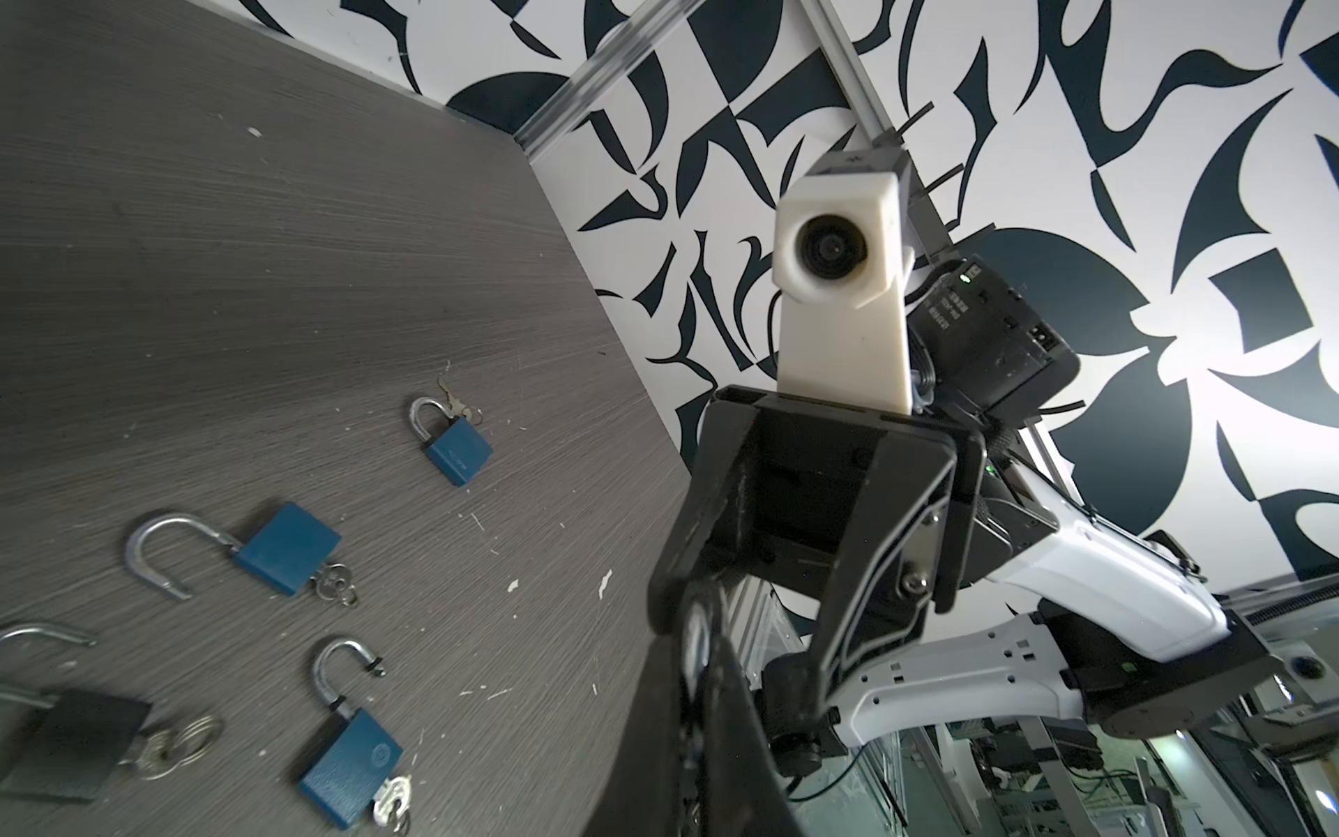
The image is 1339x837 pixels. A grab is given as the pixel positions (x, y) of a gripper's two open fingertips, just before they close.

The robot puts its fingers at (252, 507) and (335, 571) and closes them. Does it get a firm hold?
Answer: Yes

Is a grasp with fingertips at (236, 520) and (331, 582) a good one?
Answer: Yes

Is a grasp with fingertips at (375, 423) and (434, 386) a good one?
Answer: No

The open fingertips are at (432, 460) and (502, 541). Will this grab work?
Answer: No

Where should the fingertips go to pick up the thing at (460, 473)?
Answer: [[404, 395], [474, 482]]

